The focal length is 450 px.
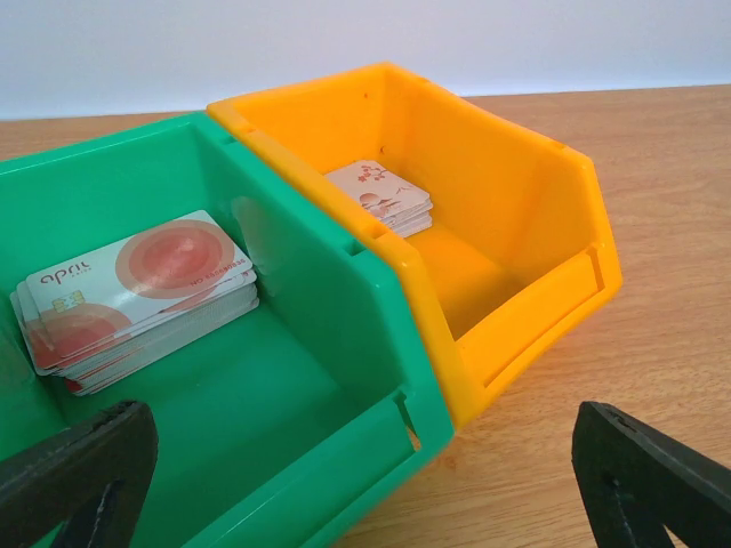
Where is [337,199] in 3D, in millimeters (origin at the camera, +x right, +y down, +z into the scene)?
(-9, -26, 165)

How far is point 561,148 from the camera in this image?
206 millimetres

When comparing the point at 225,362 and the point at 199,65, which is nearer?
the point at 225,362

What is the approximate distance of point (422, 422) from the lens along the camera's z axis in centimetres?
14.8

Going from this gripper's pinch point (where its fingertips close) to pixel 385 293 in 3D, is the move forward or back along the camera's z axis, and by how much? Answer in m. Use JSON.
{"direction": "forward", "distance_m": 0.046}

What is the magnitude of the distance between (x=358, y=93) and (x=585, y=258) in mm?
155

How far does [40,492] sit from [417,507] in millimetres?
135

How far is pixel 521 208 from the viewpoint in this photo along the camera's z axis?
0.757 feet

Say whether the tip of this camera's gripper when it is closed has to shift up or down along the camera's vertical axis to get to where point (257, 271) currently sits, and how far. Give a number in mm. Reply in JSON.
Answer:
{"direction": "up", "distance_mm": 34}

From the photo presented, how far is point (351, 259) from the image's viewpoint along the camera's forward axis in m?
0.15

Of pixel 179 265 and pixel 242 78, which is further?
pixel 242 78

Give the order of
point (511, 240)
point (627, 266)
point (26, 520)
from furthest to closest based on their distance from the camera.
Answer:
point (627, 266) > point (511, 240) > point (26, 520)

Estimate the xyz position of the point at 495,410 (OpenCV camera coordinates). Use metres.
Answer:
(0.058, 0.061, 0.195)

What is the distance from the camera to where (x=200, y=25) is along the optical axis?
14.33 inches

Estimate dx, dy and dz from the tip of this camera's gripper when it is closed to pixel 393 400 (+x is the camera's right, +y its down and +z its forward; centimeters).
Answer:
(1.0, 0.9, 5.2)

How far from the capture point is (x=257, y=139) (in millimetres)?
194

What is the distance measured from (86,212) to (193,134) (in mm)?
60

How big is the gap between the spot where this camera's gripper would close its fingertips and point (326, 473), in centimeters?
4.6

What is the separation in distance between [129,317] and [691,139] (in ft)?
1.49

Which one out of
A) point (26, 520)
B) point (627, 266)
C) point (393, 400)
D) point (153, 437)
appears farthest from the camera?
point (627, 266)

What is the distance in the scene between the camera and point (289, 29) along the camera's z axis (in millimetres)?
379

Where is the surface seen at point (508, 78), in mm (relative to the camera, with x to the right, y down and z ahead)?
(150, -197, 453)

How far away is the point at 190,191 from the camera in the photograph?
22.5cm

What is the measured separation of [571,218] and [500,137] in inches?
2.09

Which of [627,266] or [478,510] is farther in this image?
[627,266]

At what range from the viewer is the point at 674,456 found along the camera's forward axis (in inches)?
2.75

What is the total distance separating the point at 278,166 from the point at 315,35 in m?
0.26
